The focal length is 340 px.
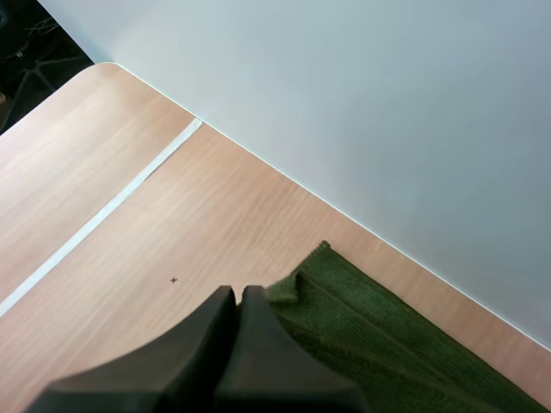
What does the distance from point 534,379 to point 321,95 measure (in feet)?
0.59

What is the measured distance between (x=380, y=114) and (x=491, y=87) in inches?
1.70

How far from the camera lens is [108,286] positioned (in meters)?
0.26

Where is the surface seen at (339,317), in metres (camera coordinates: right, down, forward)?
(0.037, 0.067, 0.207)

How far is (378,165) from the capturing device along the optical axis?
152 millimetres

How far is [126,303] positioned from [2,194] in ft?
0.72

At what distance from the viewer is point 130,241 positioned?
0.28 m

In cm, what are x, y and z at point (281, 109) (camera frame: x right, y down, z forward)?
(0.1, -5.4, 18.1)

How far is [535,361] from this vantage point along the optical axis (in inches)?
6.84

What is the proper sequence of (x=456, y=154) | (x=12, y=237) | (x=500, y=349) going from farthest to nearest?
(x=12, y=237) > (x=500, y=349) > (x=456, y=154)

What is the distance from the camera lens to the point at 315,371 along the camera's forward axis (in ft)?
0.20

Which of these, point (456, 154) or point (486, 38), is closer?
point (486, 38)

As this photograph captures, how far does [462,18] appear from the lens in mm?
74

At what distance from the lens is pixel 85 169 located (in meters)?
0.33

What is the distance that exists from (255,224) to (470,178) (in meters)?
0.17

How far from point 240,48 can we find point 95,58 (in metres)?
0.43

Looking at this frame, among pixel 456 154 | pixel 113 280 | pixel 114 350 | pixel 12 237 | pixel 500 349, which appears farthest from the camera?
pixel 12 237

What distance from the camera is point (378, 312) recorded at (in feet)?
0.67

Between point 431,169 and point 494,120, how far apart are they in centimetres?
3.8

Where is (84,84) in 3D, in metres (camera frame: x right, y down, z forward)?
(-0.239, -0.154, 0.407)

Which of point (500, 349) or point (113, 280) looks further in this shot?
point (113, 280)

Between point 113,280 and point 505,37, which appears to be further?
point 113,280

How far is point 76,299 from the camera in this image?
10.32 inches
